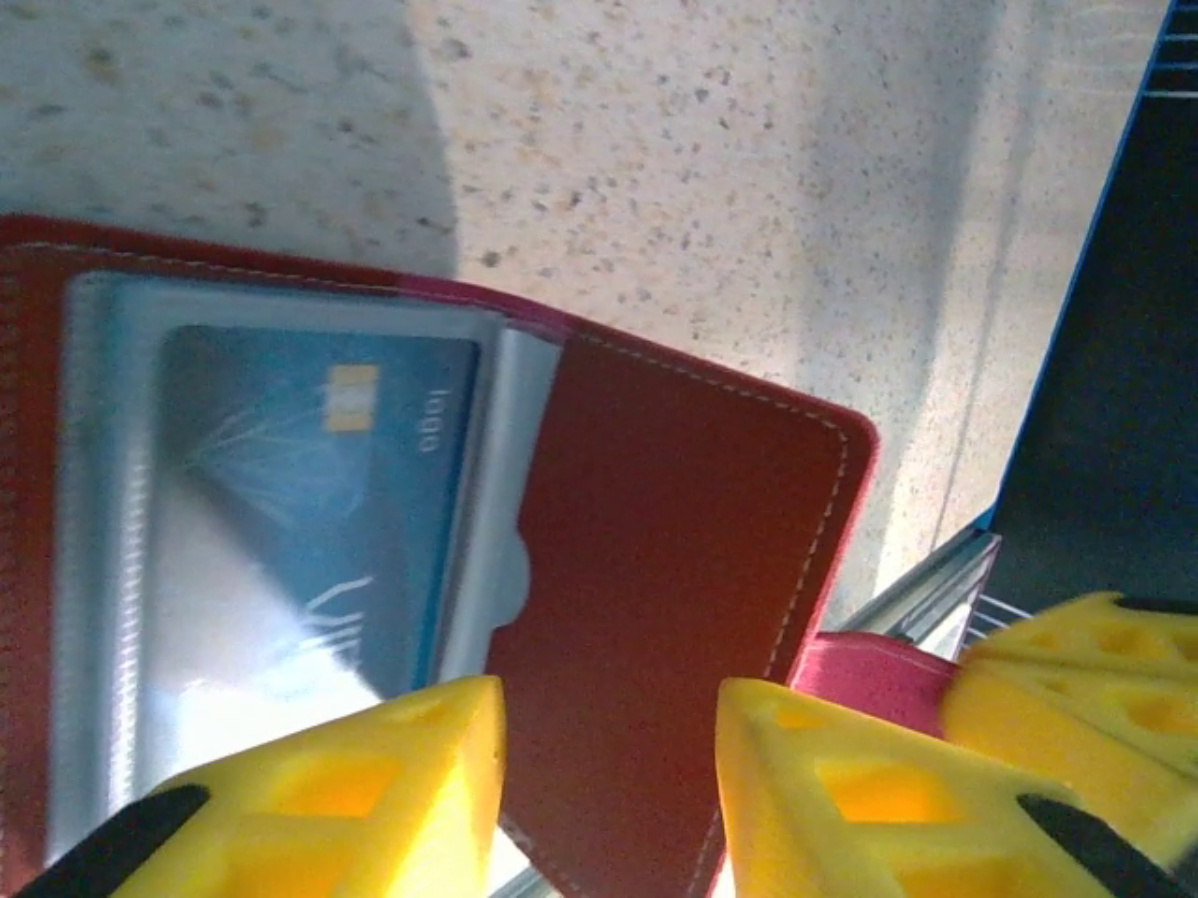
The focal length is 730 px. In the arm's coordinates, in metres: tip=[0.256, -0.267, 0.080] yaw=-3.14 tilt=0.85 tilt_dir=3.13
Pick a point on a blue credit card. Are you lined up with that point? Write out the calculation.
Blue credit card: pixel (319, 487)
Spot straight below the gripper: (364, 543)
Error right in the image ≈ -0.006 m
Error up in the image ≈ 0.014 m
Image right, in the arm's axes = (cos(yaw), sin(yaw)) = (cos(-3.14), sin(-3.14)) = (-1.000, -0.002)
Image up, in the arm's axes = (-sin(yaw), cos(yaw)) = (0.002, -1.000)
Move = error right × image right + error up × image up = -0.006 × (-1.000, -0.002) + 0.014 × (0.002, -1.000) = (0.006, -0.014) m
Goal = tip + move = (0.256, -0.267) + (0.006, -0.014) = (0.262, -0.281) m
Length of the move = √(0.006² + (-0.014)²) = 0.015 m
Lined up (within 0.02 m)? 0.015 < 0.02, so yes
